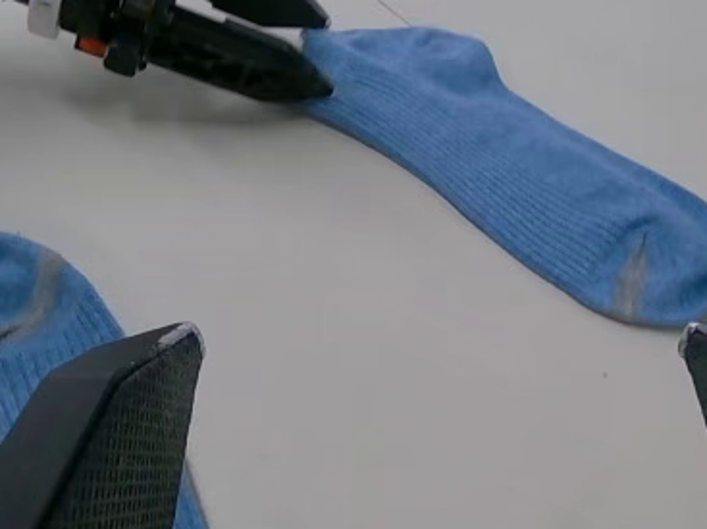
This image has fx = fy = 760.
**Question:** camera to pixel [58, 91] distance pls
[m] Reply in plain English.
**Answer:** The camera is separated from pixel [58, 91] by 0.308 m.

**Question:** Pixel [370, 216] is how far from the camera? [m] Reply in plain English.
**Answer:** The range from the camera to pixel [370, 216] is 0.275 m.

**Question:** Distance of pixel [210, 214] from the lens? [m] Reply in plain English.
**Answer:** In this image, the depth of pixel [210, 214] is roughly 0.267 m.

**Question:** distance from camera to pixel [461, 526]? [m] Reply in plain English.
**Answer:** Pixel [461, 526] appears at a camera distance of 0.191 m.

